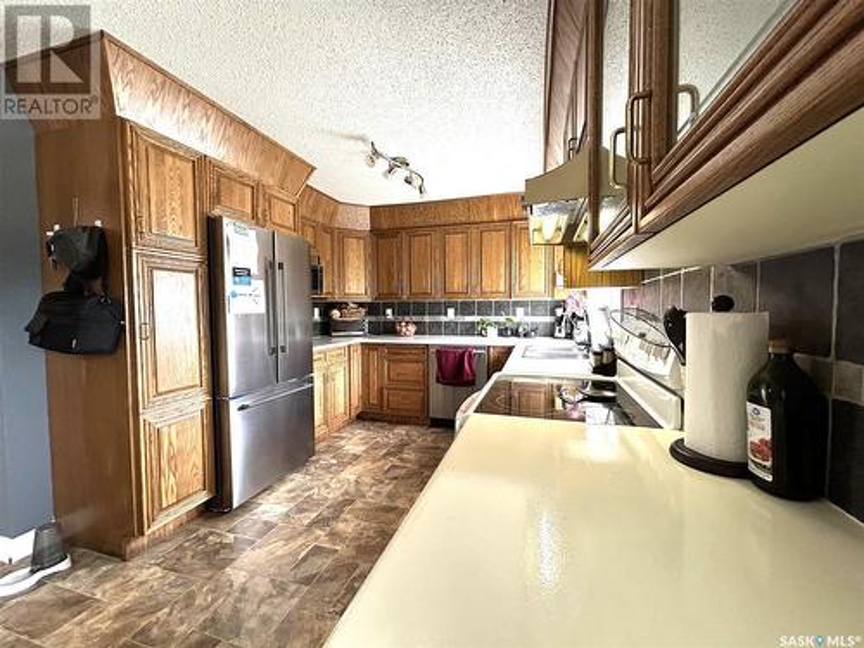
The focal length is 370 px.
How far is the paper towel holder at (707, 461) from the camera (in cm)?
71.6
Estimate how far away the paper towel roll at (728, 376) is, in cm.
72.1
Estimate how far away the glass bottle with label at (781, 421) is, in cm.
60.4
